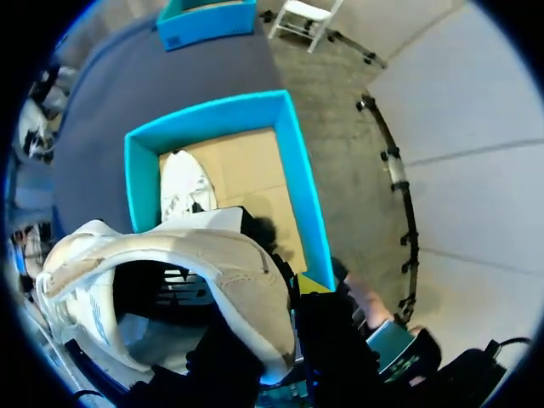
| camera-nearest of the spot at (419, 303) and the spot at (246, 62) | The spot at (246, 62). |
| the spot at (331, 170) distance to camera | 1.26 m. |
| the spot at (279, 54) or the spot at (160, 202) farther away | The spot at (279, 54). |
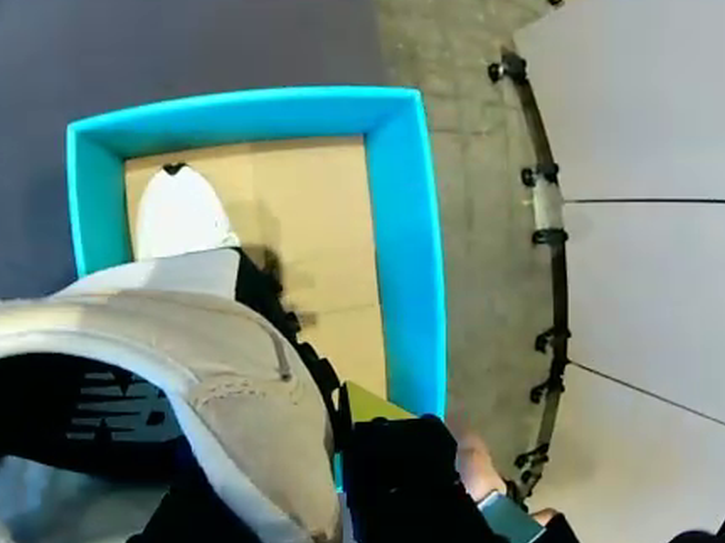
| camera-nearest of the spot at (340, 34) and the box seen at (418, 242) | The box seen at (418, 242). |
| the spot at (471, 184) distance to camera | 1.39 m. |
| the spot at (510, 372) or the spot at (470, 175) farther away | The spot at (510, 372). |
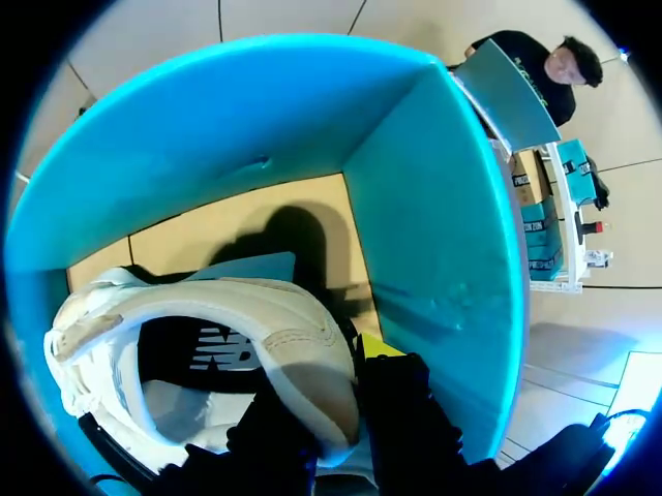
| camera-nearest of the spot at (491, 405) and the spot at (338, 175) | The spot at (491, 405). |
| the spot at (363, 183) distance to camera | 0.15 m. |
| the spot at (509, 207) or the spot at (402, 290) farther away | The spot at (402, 290). |
